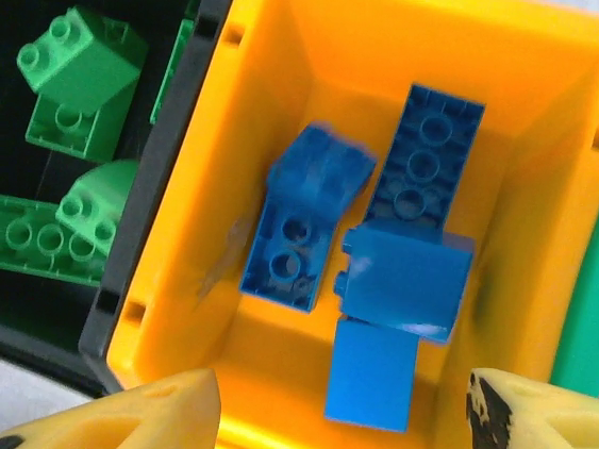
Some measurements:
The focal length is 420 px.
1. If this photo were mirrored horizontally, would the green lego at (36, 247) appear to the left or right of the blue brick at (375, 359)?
Right
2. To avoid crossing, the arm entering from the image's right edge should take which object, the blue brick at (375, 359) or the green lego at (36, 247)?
The blue brick
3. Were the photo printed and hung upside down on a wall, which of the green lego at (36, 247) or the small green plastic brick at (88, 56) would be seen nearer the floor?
The small green plastic brick
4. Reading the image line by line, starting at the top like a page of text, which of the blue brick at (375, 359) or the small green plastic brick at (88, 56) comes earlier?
The small green plastic brick
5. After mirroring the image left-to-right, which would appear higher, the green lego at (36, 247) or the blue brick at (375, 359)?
The green lego
